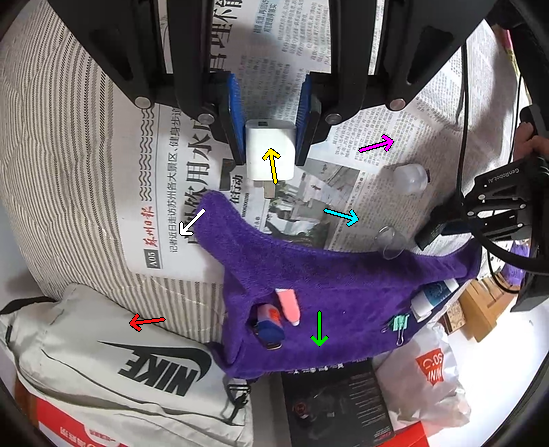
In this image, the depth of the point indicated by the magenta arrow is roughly 13.0 cm.
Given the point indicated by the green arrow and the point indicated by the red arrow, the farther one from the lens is the point indicated by the green arrow.
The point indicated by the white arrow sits 14.8 cm from the camera.
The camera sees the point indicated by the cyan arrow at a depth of 16.4 cm.
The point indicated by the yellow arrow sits 10.2 cm from the camera.
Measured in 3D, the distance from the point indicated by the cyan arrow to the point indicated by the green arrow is 22.2 cm.
